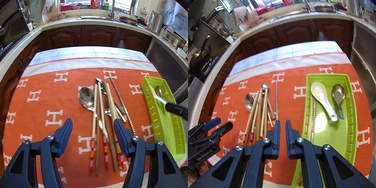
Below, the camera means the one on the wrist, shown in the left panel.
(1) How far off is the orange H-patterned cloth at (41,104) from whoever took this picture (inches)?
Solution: approx. 9.1 in
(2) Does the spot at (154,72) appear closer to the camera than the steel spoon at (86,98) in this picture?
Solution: no
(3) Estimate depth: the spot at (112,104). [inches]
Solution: approx. 9.1 in
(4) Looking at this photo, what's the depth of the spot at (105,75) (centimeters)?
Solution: approx. 31.3 cm
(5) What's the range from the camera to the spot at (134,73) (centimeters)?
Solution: approx. 33.4 cm
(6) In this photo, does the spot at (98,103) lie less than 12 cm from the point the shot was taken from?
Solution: no
